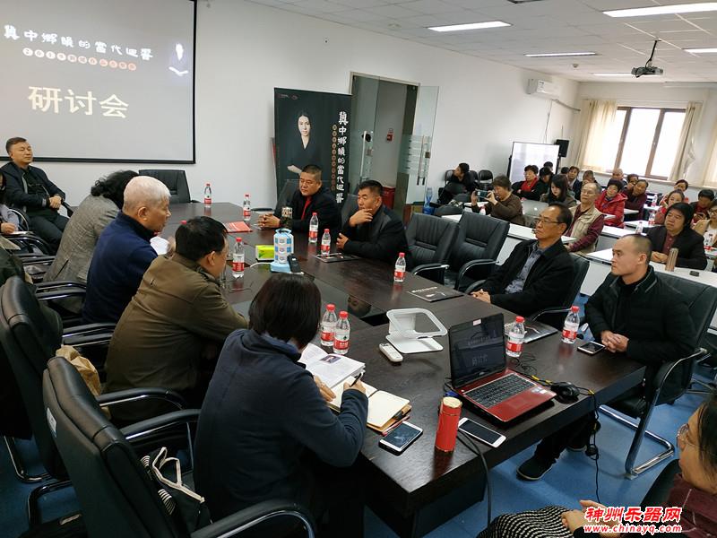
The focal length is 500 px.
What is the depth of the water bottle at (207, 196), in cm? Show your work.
Edge pixels: (207, 183), (207, 207)
True size ≈ 26.0 cm
Size in the image = 207 - 183 = 24 px
Distance = focal length * true size / size in the image = 500 * 26.0 / 24 = 541.7 cm
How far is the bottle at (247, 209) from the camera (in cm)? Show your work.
Edge pixels: (246, 193), (247, 221)
True size ≈ 24.5 cm
Size in the image = sqrt((247 - 246)^2 + (221 - 193)^2) = 28 px
Distance = focal length * true size / size in the image = 500 * 24.5 / 28 = 437.5 cm
